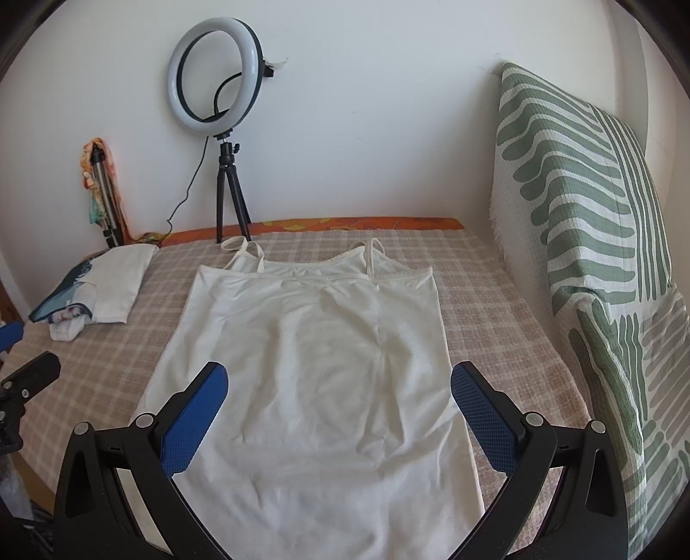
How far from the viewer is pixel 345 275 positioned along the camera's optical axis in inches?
15.00

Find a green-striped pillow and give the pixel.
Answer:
[595,225]

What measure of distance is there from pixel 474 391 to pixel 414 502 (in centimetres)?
15.2

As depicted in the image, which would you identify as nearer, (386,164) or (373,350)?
(373,350)

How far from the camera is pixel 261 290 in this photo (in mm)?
365

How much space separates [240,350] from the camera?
0.28 metres

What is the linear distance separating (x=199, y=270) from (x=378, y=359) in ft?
0.99

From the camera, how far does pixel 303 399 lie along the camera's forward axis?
236 millimetres

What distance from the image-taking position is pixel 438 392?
230 millimetres

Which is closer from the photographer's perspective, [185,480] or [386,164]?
[185,480]

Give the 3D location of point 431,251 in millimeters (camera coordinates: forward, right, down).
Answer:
(451, 163, -60)

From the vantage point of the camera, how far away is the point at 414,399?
0.23 meters

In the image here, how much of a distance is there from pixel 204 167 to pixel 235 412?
52.1cm

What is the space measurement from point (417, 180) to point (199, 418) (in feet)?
1.91

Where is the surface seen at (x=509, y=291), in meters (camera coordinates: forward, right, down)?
(0.354, 0.265, 0.010)

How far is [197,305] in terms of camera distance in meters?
0.34

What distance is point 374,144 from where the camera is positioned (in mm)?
489

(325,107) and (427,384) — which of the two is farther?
(325,107)
